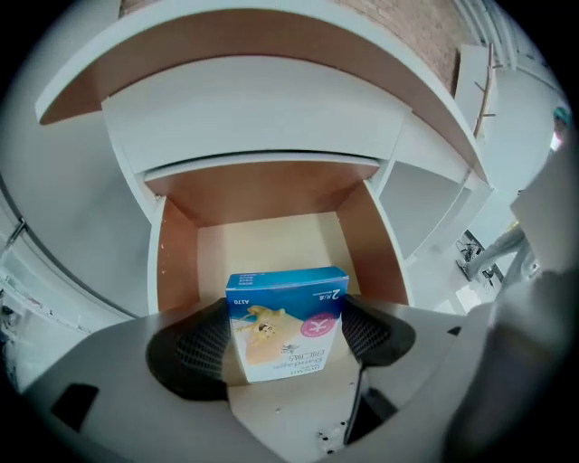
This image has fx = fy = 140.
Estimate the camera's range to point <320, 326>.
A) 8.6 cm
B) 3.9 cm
A)
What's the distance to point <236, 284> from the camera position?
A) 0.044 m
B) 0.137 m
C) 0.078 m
C)
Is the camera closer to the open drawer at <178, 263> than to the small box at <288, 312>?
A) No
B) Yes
A)
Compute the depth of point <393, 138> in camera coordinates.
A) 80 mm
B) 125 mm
B)
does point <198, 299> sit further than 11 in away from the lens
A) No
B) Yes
A)
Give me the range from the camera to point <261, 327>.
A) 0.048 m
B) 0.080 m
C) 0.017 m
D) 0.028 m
B)
